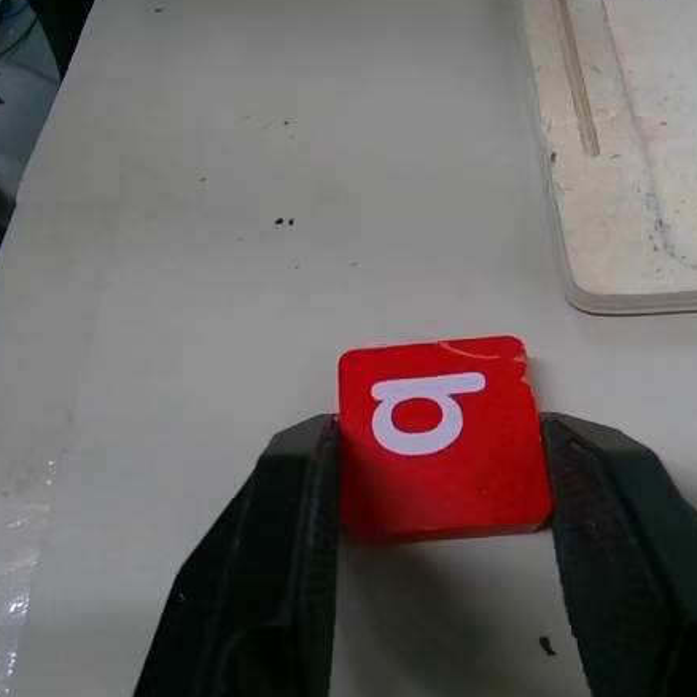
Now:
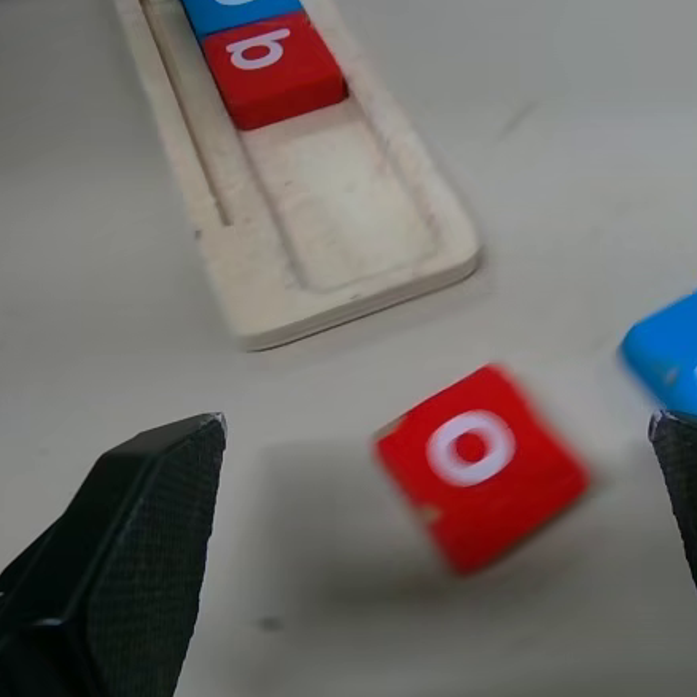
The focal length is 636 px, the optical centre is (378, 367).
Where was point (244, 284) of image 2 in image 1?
[596, 230]
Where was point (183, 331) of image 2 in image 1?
[509, 265]
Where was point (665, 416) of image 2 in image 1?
on the gripper
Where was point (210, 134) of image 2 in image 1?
[586, 46]
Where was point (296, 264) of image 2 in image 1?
[662, 224]
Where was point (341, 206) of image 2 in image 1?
out of view
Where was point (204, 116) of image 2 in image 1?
[578, 22]
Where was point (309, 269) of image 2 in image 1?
[677, 233]
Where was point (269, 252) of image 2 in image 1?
[633, 200]
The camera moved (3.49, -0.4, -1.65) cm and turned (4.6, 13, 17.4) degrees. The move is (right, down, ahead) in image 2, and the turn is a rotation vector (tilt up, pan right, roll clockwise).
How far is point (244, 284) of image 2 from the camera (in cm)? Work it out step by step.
Same point in image 1: (596, 230)
Lens distortion: small
Corrected for the turn = (596, 230) rotated by (-4.6, -13, -17.4) degrees = (404, 252)
Shift in x = 404 - 244 = 160 px
Pixels from centre = 404 - 378 = 26 px
Depth = (focal length · move right - pixels from centre · move ahead) / shift = (636 · 3.49 - 26 · (-1.65)) / 160 = (2219.64 - (-42.9)) / 160 = 2262.54 / 160 = 14.1 cm
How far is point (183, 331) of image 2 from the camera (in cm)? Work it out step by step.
Same point in image 1: (509, 265)
Lens distortion: small
Corrected for the turn = (509, 265) rotated by (-4.6, -13, -17.4) degrees = (337, 305)
Shift in x = 337 - 183 = 154 px
Pixels from centre = 337 - 378 = -41 px
Depth = (focal length · move right - pixels from centre · move ahead) / shift = (636 · 3.49 - (-41) · (-1.65)) / 154 = (2219.64 - 67.65) / 154 = 2151.99 / 154 = 14.0 cm
